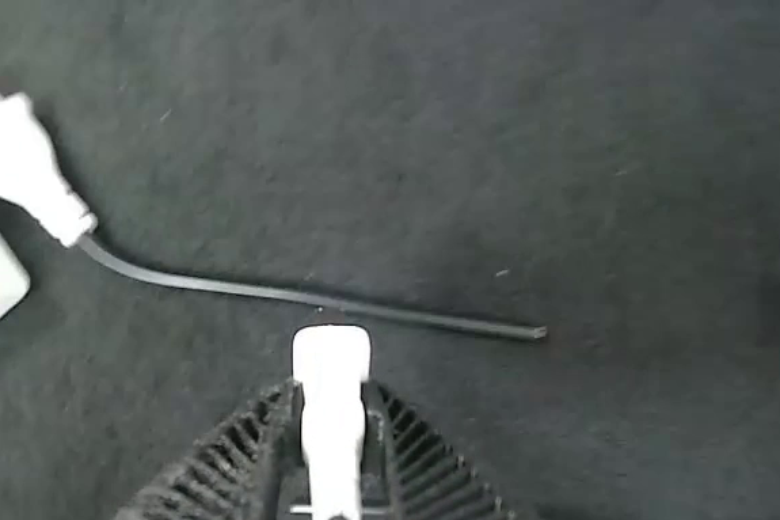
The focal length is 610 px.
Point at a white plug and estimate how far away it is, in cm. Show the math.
Position in the image: (330, 394)
Edge pixels: (301, 434), (364, 434)
Apparent size = 364 − 301 = 63 px
Actual size ≈ 1.2 cm
Depth = focal length × actual size / apparent size = 610 × 1.2 / 63 = 11.6 cm
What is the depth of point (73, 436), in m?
0.184
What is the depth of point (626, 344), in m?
0.161
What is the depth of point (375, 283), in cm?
16.8
